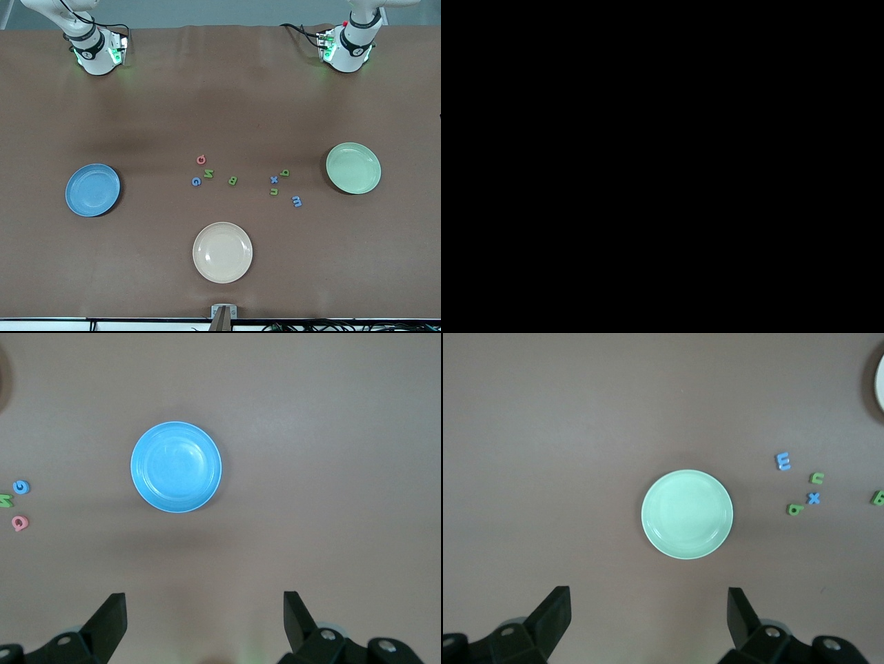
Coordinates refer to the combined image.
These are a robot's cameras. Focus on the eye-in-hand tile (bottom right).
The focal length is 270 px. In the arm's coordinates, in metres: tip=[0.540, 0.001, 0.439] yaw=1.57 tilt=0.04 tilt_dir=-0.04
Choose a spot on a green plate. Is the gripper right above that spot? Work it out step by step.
Green plate: at (687, 513)
Where the gripper would land: (661, 505)
Error right in the picture ≈ 0.059 m
Error up in the picture ≈ -0.022 m
Picture right, in the arm's axes = (cos(yaw), sin(yaw)) = (cos(1.57), sin(1.57)) = (0.001, 1.000)
Picture up, in the arm's axes = (-sin(yaw), cos(yaw)) = (-1.000, 0.001)
Move = error right * picture right + error up * picture up = 0.059 * (0.001, 1.000) + (-0.022) * (-1.000, 0.001) = (0.022, 0.059) m
Goal = tip + move = (0.540, 0.001) + (0.022, 0.059) = (0.562, 0.060) m
Distance to move = sqrt(0.022^2 + 0.059^2) = 0.063 m
Lined up (within 0.02 m)? 0.063 >= 0.02, so no
